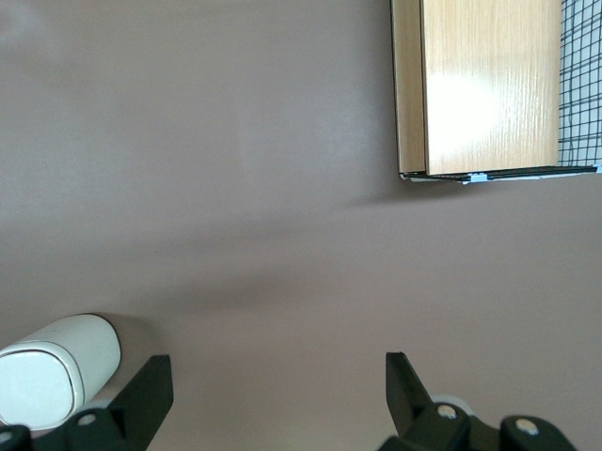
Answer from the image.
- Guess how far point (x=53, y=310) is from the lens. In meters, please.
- Looks like 0.637 meters.
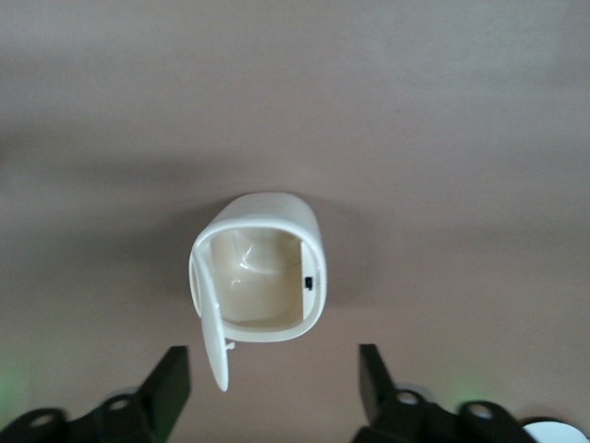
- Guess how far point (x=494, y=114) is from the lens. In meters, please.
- Looks like 0.415 meters.
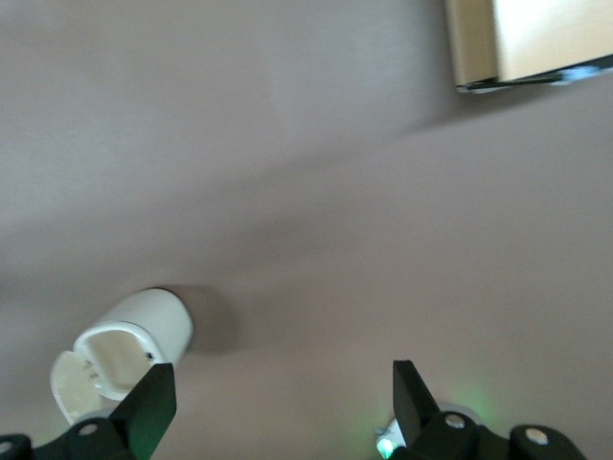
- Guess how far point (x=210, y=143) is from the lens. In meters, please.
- Looks like 0.565 meters.
